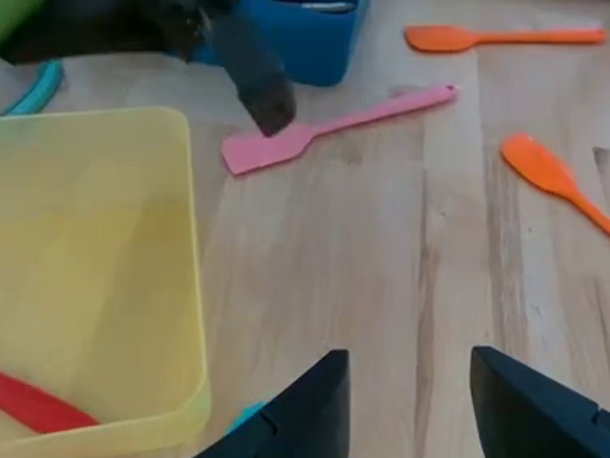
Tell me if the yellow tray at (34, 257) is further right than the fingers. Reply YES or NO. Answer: NO.
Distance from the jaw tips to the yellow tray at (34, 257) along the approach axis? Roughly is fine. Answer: 7 inches forward.
